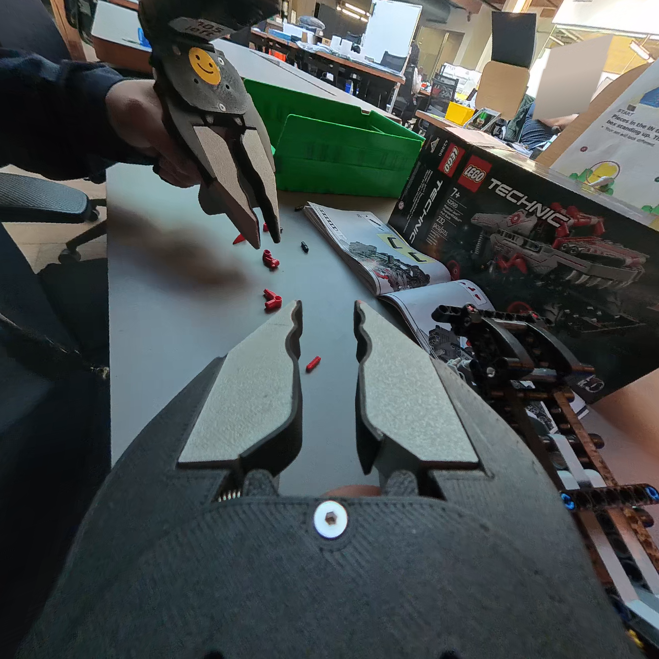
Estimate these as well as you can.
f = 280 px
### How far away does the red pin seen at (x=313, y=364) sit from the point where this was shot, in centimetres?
It's roughly 21.5 cm from the lens.

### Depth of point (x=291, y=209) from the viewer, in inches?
Estimated at 16.0 in.

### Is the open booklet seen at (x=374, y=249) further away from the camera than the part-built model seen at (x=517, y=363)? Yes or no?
yes

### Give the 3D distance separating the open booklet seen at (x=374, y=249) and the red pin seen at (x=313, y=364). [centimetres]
Around 21.1 cm.

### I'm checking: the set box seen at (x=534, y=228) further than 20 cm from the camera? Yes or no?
yes

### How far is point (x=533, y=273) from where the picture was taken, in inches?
That's 11.1 in.

